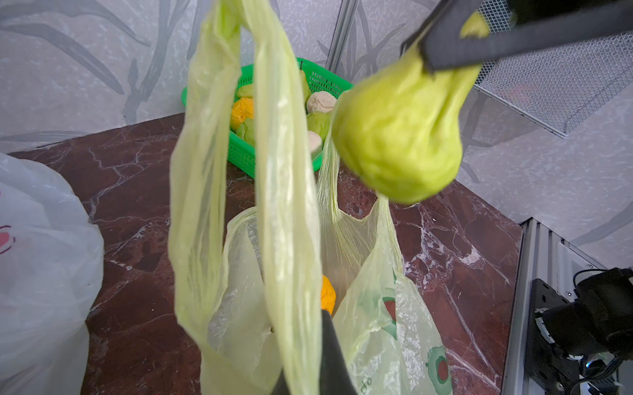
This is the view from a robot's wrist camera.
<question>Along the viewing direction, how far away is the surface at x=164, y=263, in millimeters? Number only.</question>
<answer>289</answer>
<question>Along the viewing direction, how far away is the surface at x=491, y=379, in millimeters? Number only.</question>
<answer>310</answer>
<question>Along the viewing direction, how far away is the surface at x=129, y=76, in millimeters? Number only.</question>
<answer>401</answer>
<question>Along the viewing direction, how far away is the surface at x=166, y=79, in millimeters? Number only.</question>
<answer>447</answer>
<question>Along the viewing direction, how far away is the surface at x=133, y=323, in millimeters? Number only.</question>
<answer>246</answer>
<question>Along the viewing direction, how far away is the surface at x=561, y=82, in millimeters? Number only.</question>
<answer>420</answer>
